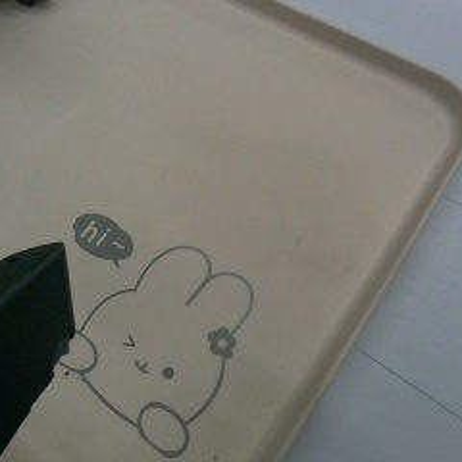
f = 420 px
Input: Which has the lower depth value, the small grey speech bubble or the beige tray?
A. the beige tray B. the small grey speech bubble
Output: B
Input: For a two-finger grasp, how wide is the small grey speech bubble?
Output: 19mm
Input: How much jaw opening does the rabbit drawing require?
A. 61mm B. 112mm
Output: A
